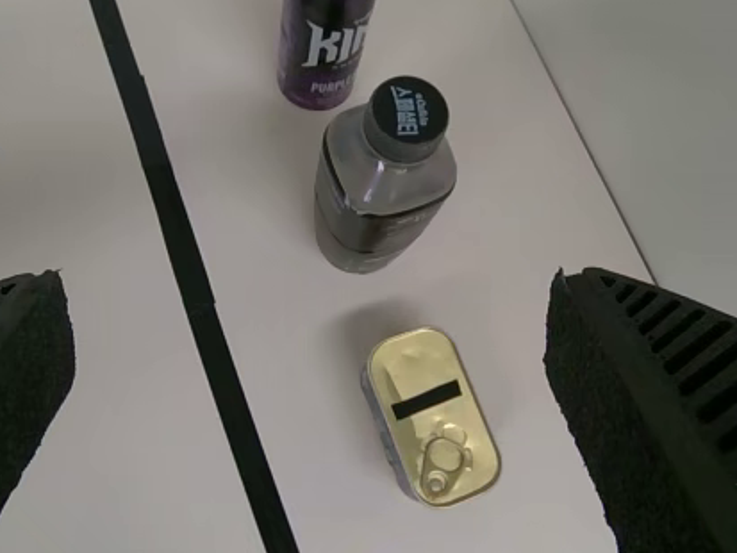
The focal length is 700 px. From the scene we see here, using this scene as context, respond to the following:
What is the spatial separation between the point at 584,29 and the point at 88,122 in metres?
0.359

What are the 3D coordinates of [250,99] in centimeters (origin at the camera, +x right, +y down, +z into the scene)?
(-8.6, -13.0, 50.6)

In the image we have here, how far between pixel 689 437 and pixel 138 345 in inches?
16.13

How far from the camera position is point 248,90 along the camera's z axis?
508 mm

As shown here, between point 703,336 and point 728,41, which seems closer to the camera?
point 703,336

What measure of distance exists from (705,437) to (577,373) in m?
0.026

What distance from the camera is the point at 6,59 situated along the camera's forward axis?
1.587 feet

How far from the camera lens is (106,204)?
46.4 centimetres

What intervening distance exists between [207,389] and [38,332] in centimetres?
35.0

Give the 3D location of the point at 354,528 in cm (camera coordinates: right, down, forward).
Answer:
(-0.9, 15.3, 43.0)

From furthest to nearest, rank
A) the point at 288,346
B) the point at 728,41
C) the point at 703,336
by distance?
the point at 288,346 → the point at 728,41 → the point at 703,336

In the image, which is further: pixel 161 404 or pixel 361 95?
pixel 361 95

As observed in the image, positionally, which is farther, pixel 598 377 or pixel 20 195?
pixel 20 195

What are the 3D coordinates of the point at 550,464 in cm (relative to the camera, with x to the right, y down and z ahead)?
(11.8, 12.2, 46.2)

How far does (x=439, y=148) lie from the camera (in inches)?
14.39

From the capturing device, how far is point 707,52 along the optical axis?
40.6cm

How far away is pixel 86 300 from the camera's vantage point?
444 millimetres

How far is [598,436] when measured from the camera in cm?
9.1

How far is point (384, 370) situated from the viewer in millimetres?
415

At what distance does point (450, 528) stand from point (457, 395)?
0.089 meters

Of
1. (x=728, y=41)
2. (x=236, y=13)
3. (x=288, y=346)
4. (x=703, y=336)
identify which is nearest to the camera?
(x=703, y=336)

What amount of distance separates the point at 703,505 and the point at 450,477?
13.76 inches

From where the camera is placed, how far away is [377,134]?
0.332 m
